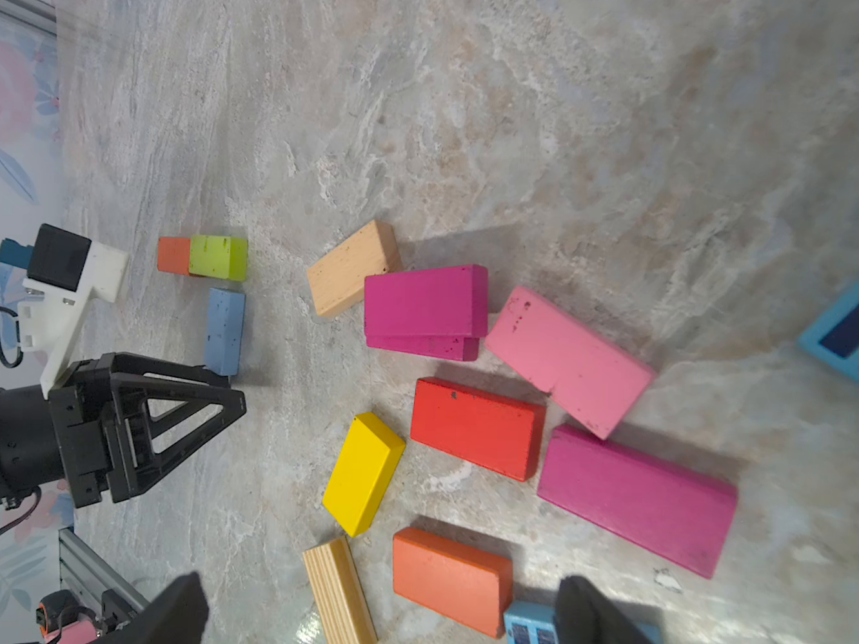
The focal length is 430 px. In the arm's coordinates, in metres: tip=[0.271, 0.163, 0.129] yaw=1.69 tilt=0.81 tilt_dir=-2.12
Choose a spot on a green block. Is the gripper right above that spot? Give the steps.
Green block: pixel (218, 254)
Where the gripper would land: (554, 488)
Error right in the picture ≈ -0.251 m
Error up in the picture ≈ 0.120 m
Picture right, in the arm's axes = (cos(yaw), sin(yaw)) = (cos(1.69), sin(1.69)) = (-0.119, 0.993)
Picture up, in the arm's axes = (-sin(yaw), cos(yaw)) = (-0.993, -0.119)
Move = error right * picture right + error up * picture up = -0.251 * (-0.119, 0.993) + 0.120 * (-0.993, -0.119) = (-0.089, -0.264) m
Goal = tip + move = (0.271, 0.163) + (-0.089, -0.264) = (0.182, -0.101) m
Distance to move = sqrt((-0.089)^2 + (-0.264)^2) = 0.279 m
Lined up (within 0.02 m)? 0.279 >= 0.02, so no
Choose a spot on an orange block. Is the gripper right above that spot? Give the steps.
Orange block: pixel (460, 580)
Where the gripper would land: (554, 488)
Error right in the picture ≈ -0.044 m
Error up in the picture ≈ -0.050 m
Picture right, in the arm's axes = (cos(yaw), sin(yaw)) = (cos(1.69), sin(1.69)) = (-0.119, 0.993)
Picture up, in the arm's axes = (-sin(yaw), cos(yaw)) = (-0.993, -0.119)
Move = error right * picture right + error up * picture up = -0.044 * (-0.119, 0.993) + (-0.050) * (-0.993, -0.119) = (0.055, -0.038) m
Goal = tip + move = (0.271, 0.163) + (0.055, -0.038) = (0.326, 0.125) m
Distance to move = sqrt(0.055^2 + (-0.038)^2) = 0.067 m
Lined up (within 0.02 m)? 0.067 >= 0.02, so no
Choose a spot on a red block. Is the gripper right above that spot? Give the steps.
Red block: pixel (481, 427)
Where the gripper would land: (554, 488)
Error right in the picture ≈ -0.033 m
Error up in the picture ≈ 0.020 m
Picture right, in the arm's axes = (cos(yaw), sin(yaw)) = (cos(1.69), sin(1.69)) = (-0.119, 0.993)
Picture up, in the arm's axes = (-sin(yaw), cos(yaw)) = (-0.993, -0.119)
Move = error right * picture right + error up * picture up = -0.033 * (-0.119, 0.993) + 0.020 * (-0.993, -0.119) = (-0.016, -0.035) m
Goal = tip + move = (0.271, 0.163) + (-0.016, -0.035) = (0.255, 0.128) m
Distance to move = sqrt((-0.016)^2 + (-0.035)^2) = 0.038 m
Lined up (within 0.02 m)? 0.038 >= 0.02, so no
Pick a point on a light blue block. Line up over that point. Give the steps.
Light blue block: pixel (223, 343)
Where the gripper would land: (554, 488)
Error right in the picture ≈ -0.248 m
Error up in the picture ≈ 0.057 m
Picture right, in the arm's axes = (cos(yaw), sin(yaw)) = (cos(1.69), sin(1.69)) = (-0.119, 0.993)
Picture up, in the arm's axes = (-sin(yaw), cos(yaw)) = (-0.993, -0.119)
Move = error right * picture right + error up * picture up = -0.248 * (-0.119, 0.993) + 0.057 * (-0.993, -0.119) = (-0.027, -0.253) m
Goal = tip + move = (0.271, 0.163) + (-0.027, -0.253) = (0.244, -0.090) m
Distance to move = sqrt((-0.027)^2 + (-0.253)^2) = 0.254 m
Lined up before moving (within 0.02 m)? 0.254 >= 0.02, so no
